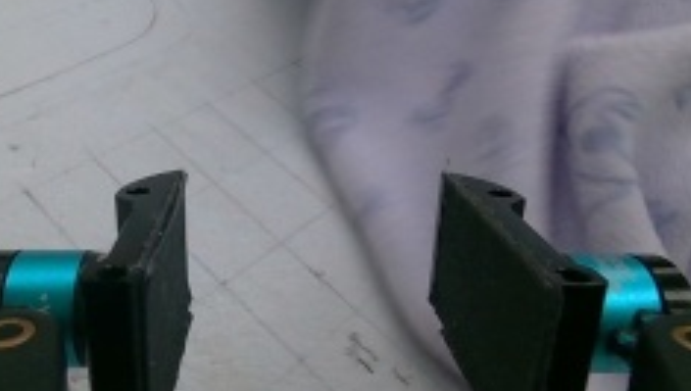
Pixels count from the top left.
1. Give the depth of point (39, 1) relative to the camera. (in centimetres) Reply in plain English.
In this image, the depth of point (39, 1) is roughly 19.0 centimetres.
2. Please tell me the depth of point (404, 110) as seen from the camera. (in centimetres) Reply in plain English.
From where the picture was taken, point (404, 110) is about 18.5 centimetres away.
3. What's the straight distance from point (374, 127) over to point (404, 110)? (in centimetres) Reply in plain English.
Between point (374, 127) and point (404, 110), the distance is 1.0 centimetres.
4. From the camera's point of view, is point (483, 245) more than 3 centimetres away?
Yep
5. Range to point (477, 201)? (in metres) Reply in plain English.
In camera coordinates, point (477, 201) has a depth of 0.089 metres.
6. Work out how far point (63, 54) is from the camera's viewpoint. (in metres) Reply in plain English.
Relative to the camera, point (63, 54) sits at a depth of 0.176 metres.
